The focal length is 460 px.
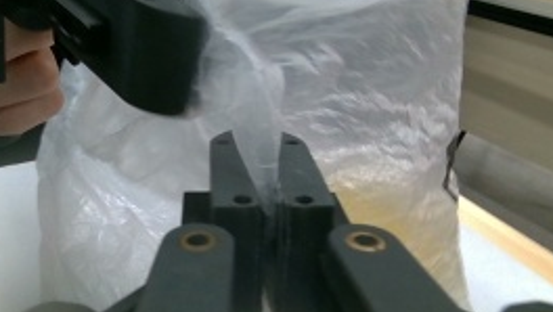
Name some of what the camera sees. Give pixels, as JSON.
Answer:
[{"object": "bag", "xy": [355, 47]}]

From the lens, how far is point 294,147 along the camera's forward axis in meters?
0.10

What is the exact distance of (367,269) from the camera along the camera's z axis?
0.211 ft

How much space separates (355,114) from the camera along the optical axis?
0.429ft

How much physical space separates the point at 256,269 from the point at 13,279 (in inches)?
14.47

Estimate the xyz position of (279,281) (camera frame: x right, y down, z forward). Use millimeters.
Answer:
(0, 22, 80)

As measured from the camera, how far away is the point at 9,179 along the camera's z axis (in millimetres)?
476

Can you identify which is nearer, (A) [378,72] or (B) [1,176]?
(A) [378,72]

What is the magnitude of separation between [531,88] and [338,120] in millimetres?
1553

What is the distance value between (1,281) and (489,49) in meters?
1.55

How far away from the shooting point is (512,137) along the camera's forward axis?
156.5 cm

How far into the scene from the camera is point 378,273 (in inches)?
2.51

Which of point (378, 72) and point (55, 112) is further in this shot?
point (55, 112)

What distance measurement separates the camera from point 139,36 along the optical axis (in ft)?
0.32

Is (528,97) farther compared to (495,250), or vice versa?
(528,97)

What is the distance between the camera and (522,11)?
1.11 meters

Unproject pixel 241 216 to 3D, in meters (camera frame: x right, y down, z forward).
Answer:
(-0.006, 0.010, 0.079)

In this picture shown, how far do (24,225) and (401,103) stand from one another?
0.41 meters
